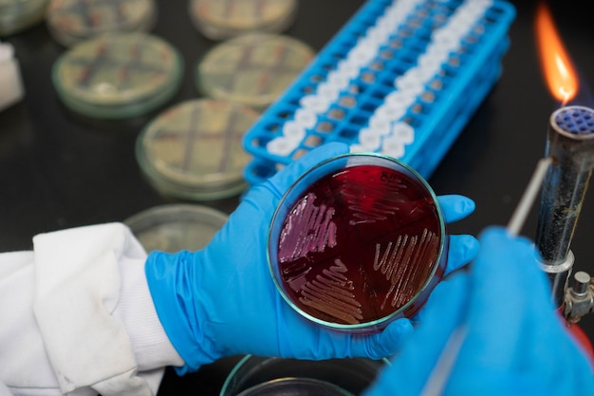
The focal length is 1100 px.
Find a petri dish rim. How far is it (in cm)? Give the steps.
Location: (320, 173)
Edges: (333, 158), (377, 330)
Apparent size = sqrt((377 - 333)**2 + (330 - 158)**2) = 178 px
True size ~ 9.3 cm
Depth = focal length * true size / apparent size = 1100 * 9.3 / 178 = 57.5 cm
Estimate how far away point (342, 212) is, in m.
0.587
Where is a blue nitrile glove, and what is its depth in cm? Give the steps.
Location: (249, 294)
Edges: (157, 306), (476, 243)
Apparent size = sqrt((476 - 157)**2 + (306 - 243)**2) = 325 px
True size ~ 18.1 cm
Depth = focal length * true size / apparent size = 1100 * 18.1 / 325 = 61.3 cm
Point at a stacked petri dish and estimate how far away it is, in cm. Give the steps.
Location: (118, 75)
Edges: (53, 83), (182, 66)
Apparent size = sqrt((182 - 53)**2 + (83 - 66)**2) = 130 px
True size ~ 9.8 cm
Depth = focal length * true size / apparent size = 1100 * 9.8 / 130 = 82.9 cm
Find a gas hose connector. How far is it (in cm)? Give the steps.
Location: (579, 297)
Edges: (573, 322), (585, 273)
Apparent size = sqrt((585 - 573)**2 + (322 - 273)**2) = 50 px
True size ~ 2.6 cm
Depth = focal length * true size / apparent size = 1100 * 2.6 / 50 = 57.2 cm
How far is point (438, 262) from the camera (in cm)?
53.9
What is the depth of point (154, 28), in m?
0.900
